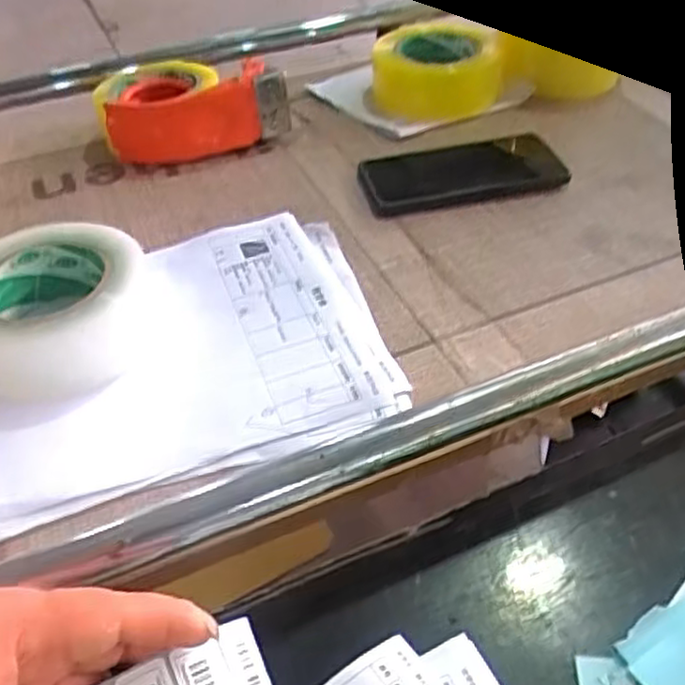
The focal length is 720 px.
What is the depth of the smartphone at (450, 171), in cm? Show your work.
Opposite edges: (363, 191), (560, 158)
Actual size across the view ≈ 15.9 cm
Apparent size = √((560 - 363)² + (191 - 158)²) = 200 px
Depth = focal length · actual size / apparent size = 720 · 15.9 / 200 = 57.2 cm
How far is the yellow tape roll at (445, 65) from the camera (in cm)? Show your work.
Opposite edges: (372, 71), (502, 71)
Actual size across the view ≈ 11.9 cm
Apparent size = 502 - 372 = 130 px
Depth = focal length · actual size / apparent size = 720 · 11.9 / 130 = 65.9 cm
